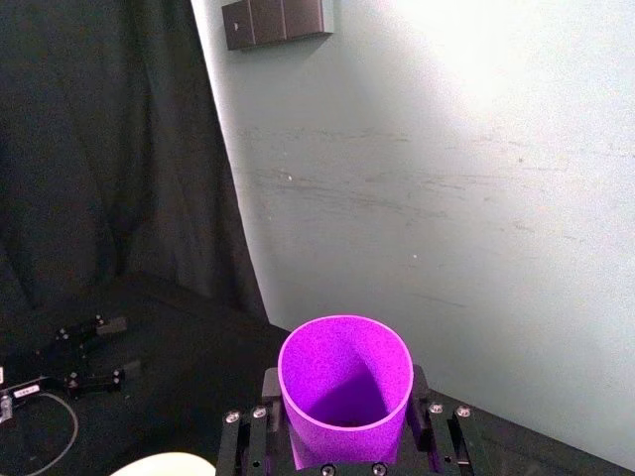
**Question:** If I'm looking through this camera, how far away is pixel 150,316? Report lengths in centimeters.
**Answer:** 74.0 centimeters

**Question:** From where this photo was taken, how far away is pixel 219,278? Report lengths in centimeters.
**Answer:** 102.4 centimeters

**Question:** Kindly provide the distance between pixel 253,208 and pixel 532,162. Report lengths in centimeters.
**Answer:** 67.0 centimeters

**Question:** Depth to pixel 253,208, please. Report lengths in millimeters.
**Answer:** 1045 millimeters

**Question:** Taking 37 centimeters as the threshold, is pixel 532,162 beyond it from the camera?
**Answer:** yes

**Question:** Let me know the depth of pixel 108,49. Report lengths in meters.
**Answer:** 0.806 meters

